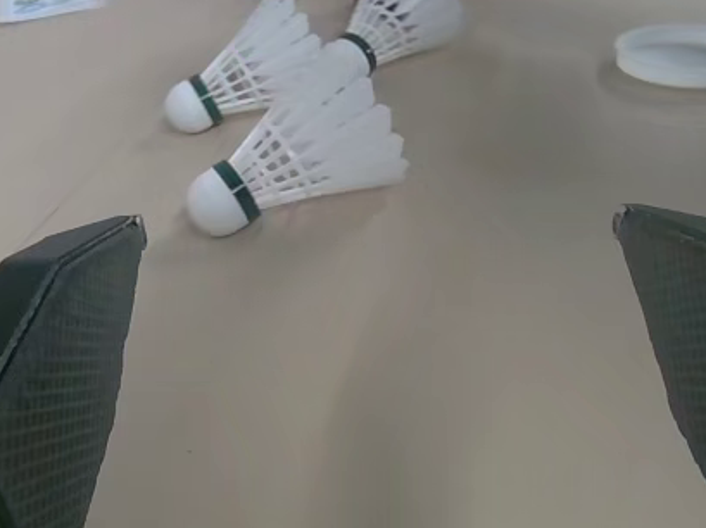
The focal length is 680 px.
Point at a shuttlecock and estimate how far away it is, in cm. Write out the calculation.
Position in the image: (270, 52)
Edge pixels: (185, 132), (303, 16)
Apparent size = sqrt((303 - 185)^2 + (132 - 16)^2) = 165 px
Actual size ≈ 8.2 cm
Depth = focal length * actual size / apparent size = 680 * 8.2 / 165 = 33.8 cm
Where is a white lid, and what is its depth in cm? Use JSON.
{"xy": [668, 56], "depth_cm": 35.0}
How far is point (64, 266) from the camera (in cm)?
7.4
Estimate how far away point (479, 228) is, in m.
0.247
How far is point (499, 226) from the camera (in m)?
0.246
